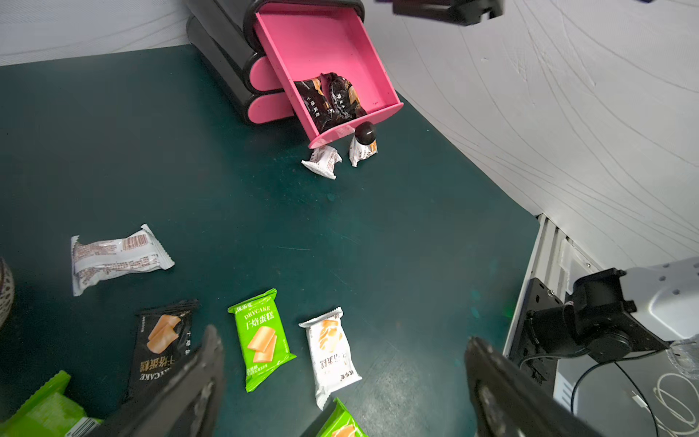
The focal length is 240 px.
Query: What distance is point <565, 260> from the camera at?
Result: Approx. 0.519 m
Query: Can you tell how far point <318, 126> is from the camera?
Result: Approx. 0.296 m
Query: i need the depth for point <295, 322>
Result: Approx. 0.286 m
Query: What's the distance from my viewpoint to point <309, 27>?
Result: Approx. 0.338 m
